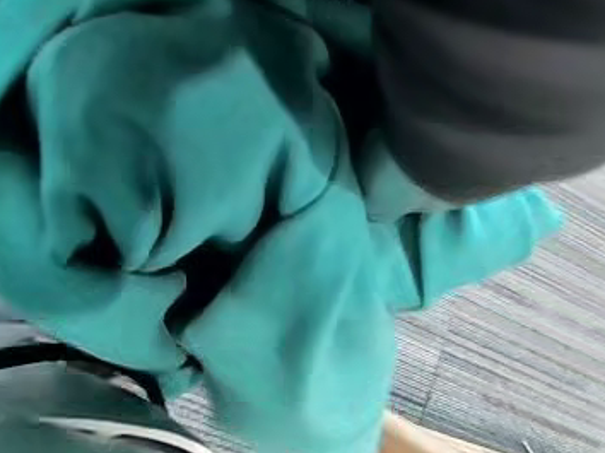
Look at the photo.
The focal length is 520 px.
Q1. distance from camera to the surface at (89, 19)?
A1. roughly 72mm

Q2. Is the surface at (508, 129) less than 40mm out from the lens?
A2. no

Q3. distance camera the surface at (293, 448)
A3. roughly 108mm

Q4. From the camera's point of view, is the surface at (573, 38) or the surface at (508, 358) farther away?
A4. the surface at (508, 358)

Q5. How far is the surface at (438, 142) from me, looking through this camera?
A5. roughly 80mm

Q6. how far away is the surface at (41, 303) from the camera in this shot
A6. roughly 83mm

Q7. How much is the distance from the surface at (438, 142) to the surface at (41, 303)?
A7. roughly 67mm

